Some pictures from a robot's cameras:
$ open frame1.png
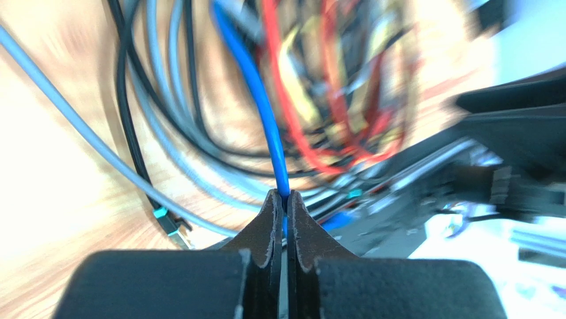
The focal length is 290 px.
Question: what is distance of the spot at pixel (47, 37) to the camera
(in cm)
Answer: About 17.1cm

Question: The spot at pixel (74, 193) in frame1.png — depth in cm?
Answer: About 18.2cm

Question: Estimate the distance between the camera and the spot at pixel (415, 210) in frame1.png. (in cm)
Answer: About 42.8cm

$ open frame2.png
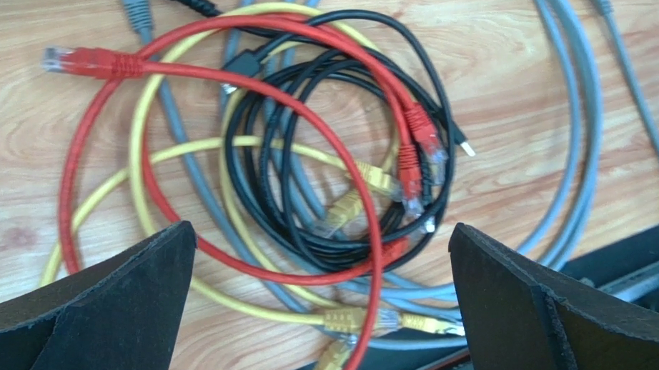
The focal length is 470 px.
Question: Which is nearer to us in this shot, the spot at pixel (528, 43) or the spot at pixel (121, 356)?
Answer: The spot at pixel (121, 356)

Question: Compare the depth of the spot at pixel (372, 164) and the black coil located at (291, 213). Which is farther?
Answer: The spot at pixel (372, 164)

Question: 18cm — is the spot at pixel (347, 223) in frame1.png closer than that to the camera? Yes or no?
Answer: No

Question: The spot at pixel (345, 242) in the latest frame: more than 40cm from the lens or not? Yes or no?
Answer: No

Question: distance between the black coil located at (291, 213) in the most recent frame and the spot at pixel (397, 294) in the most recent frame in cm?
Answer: About 9.0cm

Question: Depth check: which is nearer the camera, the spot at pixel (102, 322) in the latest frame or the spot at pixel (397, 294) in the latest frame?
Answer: The spot at pixel (102, 322) in the latest frame

